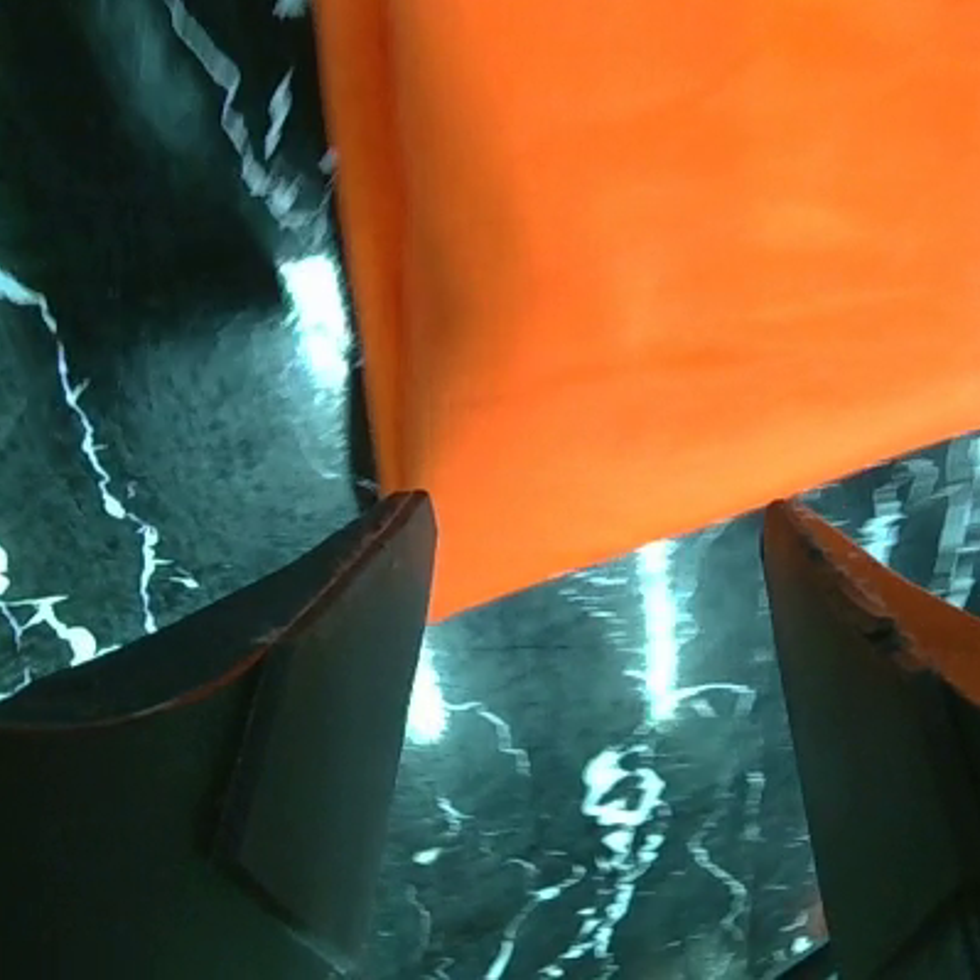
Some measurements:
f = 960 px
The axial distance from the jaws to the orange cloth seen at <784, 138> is 0.082 m.
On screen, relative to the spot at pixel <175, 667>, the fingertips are higher.
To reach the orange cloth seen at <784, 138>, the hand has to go right.
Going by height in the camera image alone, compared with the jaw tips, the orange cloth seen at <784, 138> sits higher.
